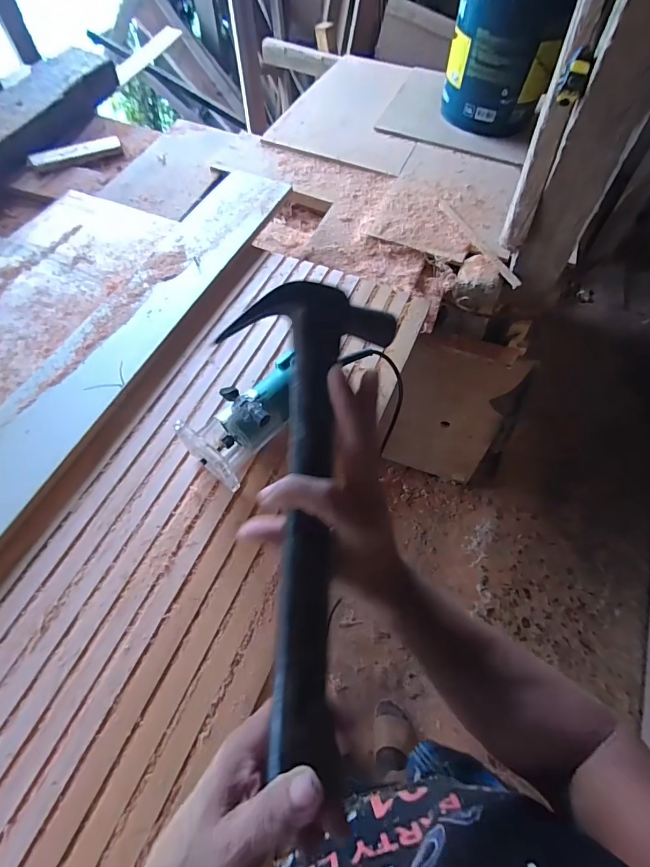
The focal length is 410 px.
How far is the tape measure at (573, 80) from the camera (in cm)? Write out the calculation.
Opposite edges: (587, 48), (558, 105)
Physical size ≈ 9.3 cm
Apparent size = √((587 - 558)² + (105 - 48)²) = 64 px
Distance from the camera = focal length × physical size / apparent size = 410 × 9.3 / 64 = 59.6 cm
